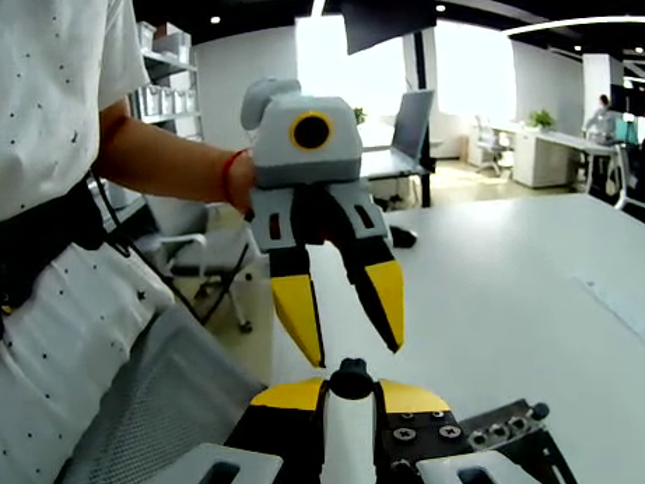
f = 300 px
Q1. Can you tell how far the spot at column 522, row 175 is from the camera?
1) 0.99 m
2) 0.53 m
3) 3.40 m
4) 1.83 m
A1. 3) 3.40 m

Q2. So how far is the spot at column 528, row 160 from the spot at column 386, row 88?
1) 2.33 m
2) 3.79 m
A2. 1) 2.33 m

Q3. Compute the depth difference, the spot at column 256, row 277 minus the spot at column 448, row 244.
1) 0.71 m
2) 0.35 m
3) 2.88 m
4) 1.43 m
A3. 4) 1.43 m

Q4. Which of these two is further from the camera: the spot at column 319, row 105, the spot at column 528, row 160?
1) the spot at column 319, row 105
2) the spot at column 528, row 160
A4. 2) the spot at column 528, row 160

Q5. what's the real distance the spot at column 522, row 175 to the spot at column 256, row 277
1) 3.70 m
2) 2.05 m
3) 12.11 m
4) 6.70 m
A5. 1) 3.70 m

